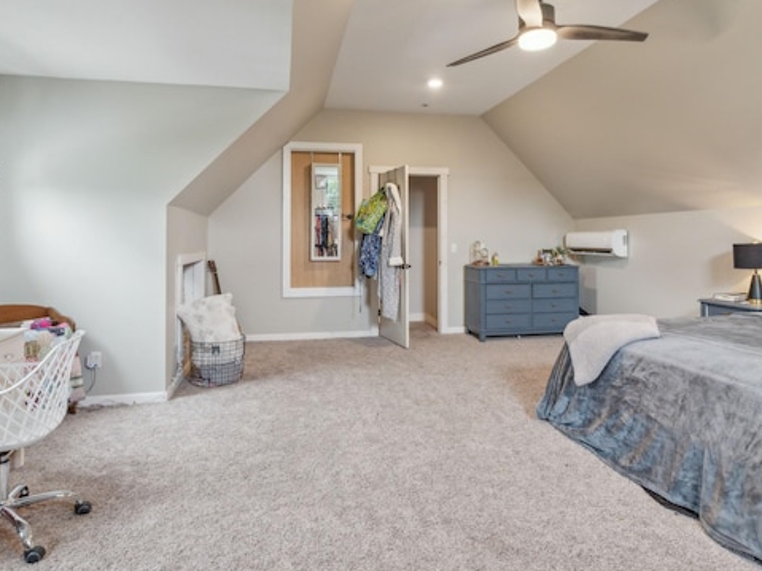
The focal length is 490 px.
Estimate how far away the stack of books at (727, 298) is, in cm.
414.8
